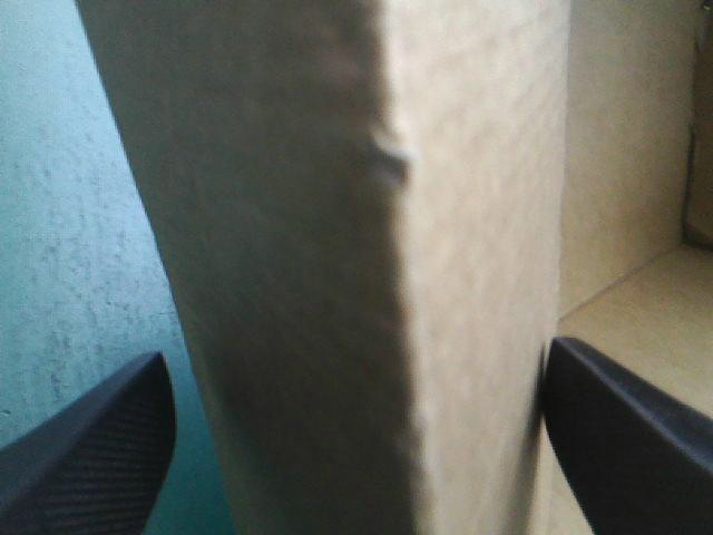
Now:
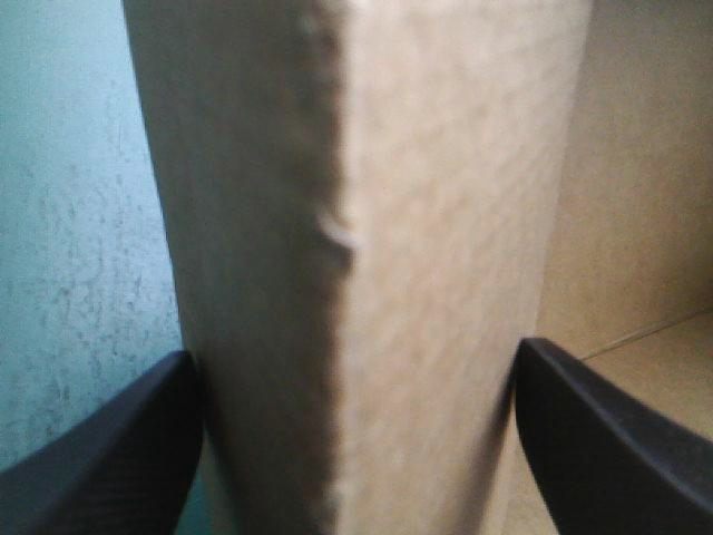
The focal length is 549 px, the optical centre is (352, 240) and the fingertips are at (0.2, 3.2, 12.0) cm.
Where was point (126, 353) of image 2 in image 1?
[119, 302]
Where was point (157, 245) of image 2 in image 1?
[135, 198]
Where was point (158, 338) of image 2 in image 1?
[149, 286]
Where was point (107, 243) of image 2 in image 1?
[86, 200]
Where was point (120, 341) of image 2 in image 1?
[112, 292]
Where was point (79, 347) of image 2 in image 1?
[73, 299]
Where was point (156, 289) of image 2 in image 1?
[141, 240]
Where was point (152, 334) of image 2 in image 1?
[142, 283]
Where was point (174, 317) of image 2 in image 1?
[161, 265]
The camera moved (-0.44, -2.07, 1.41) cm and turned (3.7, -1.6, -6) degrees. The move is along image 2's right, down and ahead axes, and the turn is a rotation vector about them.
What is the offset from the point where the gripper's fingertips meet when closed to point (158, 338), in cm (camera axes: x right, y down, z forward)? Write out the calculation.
In image 1: (149, 286)
Lens distortion: small
With the camera's turn undone = (149, 286) rotated by (-3.7, 1.6, 6) degrees = (160, 301)
Shift in y = 301 - 338 = -37 px
Pixels from centre = 301 - 240 = 61 px
Depth = (focal length · move down - pixels from centre · move ahead) / shift = (549 · (-2.07) - 61 · 1.41) / (-37) = (-1136.43 - 86.01) / (-37) = -1222.44 / (-37) = 33.0 cm
Right of the camera = (x - centre x) · depth / focal length = (158 - 352) · 33.0 / 549 = -11.7 cm
Down from the camera = (y - centre y) · depth / focal length = (338 - 240) · 33.0 / 549 = 5.9 cm
Offset = (right, down, depth) - fingertips = (-11.7, 5.9, 33.0) - (0.2, 3.2, 12.0) = (-11.9, 2.7, 21.0) cm
Would the fingertips close on that exact spot? no
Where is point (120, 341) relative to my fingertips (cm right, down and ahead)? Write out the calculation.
In image 1: (112, 292)
Lens distortion: small
With the camera's turn undone = (112, 292) rotated by (-3.7, 1.6, 6) degrees = (123, 303)
Shift in y = 303 - 341 = -38 px
Pixels from centre = 303 - 240 = 63 px
Depth = (focal length · move down - pixels from centre · move ahead) / shift = (549 · (-2.07) - 63 · 1.41) / (-38) = (-1136.43 - 88.83) / (-38) = -1225.26 / (-38) = 32.2 cm
Right of the camera ≈ -13.4 cm
Down from the camera ≈ 5.9 cm
Offset = (right, down, depth) - fingertips = (-13.4, 5.9, 32.2) - (0.2, 3.2, 12.0) = (-13.6, 2.7, 20.2) cm
Would the fingertips close on that exact spot? no
